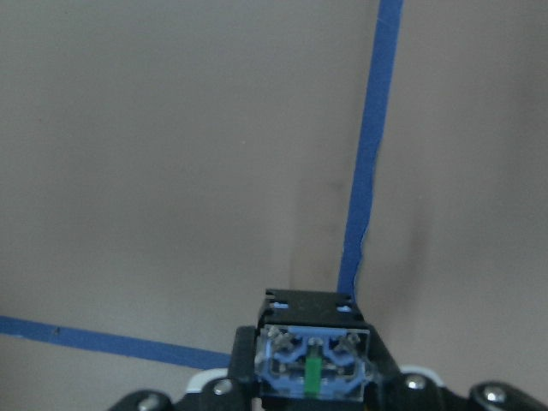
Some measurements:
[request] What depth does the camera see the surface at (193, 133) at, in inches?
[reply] Roughly 7.2 inches.
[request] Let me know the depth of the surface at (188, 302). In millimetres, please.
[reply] The surface at (188, 302) sits about 190 millimetres away.
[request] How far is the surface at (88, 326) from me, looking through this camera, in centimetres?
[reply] 19.7 centimetres or so.
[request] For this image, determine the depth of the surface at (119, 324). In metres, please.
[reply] I'd estimate 0.195 metres.
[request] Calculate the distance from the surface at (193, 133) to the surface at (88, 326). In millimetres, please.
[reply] ~109 millimetres
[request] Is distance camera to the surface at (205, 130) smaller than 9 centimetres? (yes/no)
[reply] no
